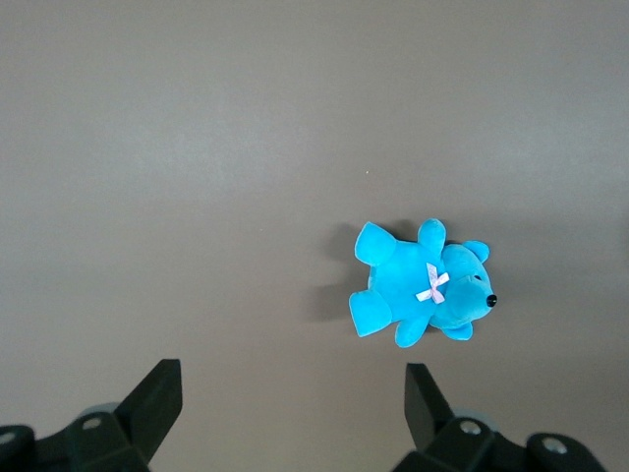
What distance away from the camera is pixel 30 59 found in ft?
1.722

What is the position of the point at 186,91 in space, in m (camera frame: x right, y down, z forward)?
(-0.181, -0.206, 0.524)

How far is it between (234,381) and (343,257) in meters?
0.258

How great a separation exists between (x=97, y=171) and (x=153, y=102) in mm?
129

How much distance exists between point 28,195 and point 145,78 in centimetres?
24.7

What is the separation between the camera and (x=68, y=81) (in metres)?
0.527

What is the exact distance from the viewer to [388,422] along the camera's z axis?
23.40 inches

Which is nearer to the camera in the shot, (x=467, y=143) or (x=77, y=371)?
(x=467, y=143)

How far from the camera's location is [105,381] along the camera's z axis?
0.601 meters

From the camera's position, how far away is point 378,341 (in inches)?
22.73

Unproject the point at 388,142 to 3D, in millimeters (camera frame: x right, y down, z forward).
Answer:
(98, -136, 523)

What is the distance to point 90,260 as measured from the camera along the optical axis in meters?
0.567

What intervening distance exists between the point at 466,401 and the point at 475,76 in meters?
0.481

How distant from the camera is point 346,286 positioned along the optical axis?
562 millimetres

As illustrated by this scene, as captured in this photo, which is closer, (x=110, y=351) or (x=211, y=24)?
(x=211, y=24)

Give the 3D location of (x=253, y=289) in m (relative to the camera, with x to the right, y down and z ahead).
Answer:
(-0.095, 0.072, 0.566)

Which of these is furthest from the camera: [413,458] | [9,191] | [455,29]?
[9,191]

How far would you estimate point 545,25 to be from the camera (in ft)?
1.612

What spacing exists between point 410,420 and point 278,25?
1.698 ft

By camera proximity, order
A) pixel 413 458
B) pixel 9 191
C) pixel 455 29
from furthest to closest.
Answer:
pixel 9 191, pixel 455 29, pixel 413 458

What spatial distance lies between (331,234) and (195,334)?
0.259 m

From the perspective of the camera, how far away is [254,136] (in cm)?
53.0

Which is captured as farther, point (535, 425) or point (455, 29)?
point (535, 425)
